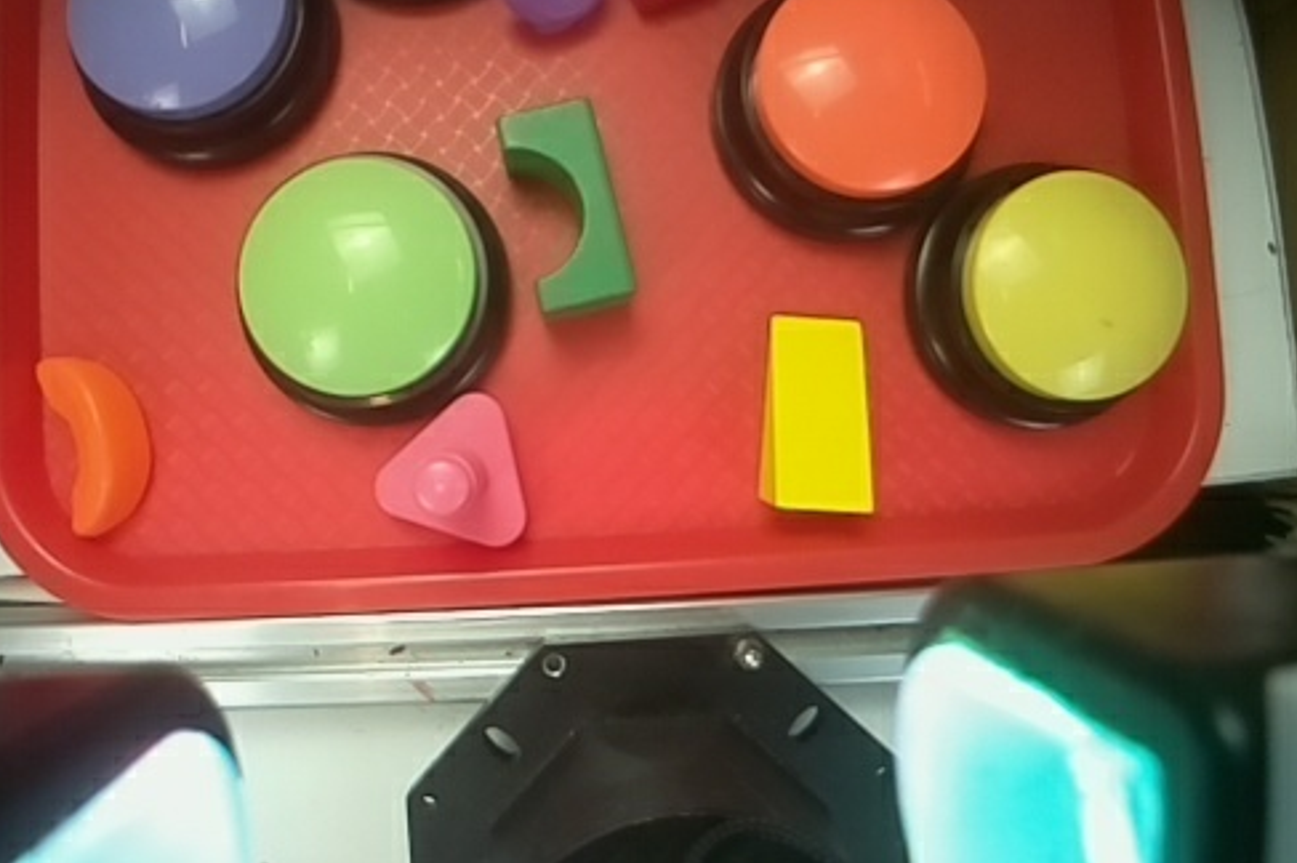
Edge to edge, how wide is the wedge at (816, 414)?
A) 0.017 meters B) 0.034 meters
B
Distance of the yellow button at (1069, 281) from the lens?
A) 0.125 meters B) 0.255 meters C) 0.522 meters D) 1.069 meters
B
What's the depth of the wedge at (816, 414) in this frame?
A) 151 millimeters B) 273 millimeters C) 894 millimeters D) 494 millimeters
B
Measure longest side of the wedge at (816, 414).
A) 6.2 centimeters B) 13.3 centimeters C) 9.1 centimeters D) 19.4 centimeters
A
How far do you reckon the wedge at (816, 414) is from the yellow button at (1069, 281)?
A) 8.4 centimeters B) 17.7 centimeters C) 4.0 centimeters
A
